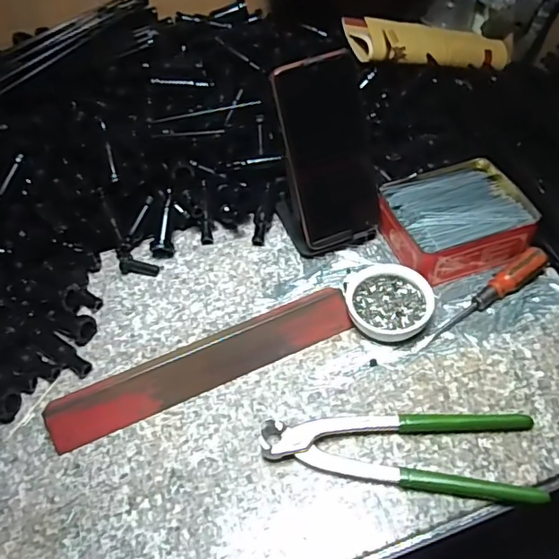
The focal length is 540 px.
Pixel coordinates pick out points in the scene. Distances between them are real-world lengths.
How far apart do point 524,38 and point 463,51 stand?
0.077 metres

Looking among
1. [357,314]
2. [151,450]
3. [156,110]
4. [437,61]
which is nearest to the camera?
[151,450]

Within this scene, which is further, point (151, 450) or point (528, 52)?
point (528, 52)

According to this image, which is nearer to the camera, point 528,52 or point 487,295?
point 487,295

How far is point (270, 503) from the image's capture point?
38.8 centimetres

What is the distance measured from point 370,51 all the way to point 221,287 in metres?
0.329

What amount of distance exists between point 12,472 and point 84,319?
0.437 ft

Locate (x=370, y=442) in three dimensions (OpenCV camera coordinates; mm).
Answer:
(69, 123, 410)

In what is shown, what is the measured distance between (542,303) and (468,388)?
0.116 metres

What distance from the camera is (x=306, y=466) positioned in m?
0.402

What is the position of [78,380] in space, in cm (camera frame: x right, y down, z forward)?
(-17.4, 8.7, 46.7)

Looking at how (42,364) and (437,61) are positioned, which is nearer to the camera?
(42,364)

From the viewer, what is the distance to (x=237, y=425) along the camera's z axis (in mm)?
428

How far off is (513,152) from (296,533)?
0.423 meters

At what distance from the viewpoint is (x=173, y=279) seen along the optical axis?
53.2cm

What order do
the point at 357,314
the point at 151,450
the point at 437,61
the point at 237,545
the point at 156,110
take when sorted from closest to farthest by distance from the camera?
the point at 237,545
the point at 151,450
the point at 357,314
the point at 156,110
the point at 437,61

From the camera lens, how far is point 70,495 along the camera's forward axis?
402mm

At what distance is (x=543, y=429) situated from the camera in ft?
1.344

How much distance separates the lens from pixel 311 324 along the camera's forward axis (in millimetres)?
472

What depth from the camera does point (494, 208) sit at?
50.7 centimetres

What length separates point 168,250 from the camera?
0.545 m

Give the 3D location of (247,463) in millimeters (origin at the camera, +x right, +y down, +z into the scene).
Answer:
(-24, 138, 408)

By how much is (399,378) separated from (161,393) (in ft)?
0.638
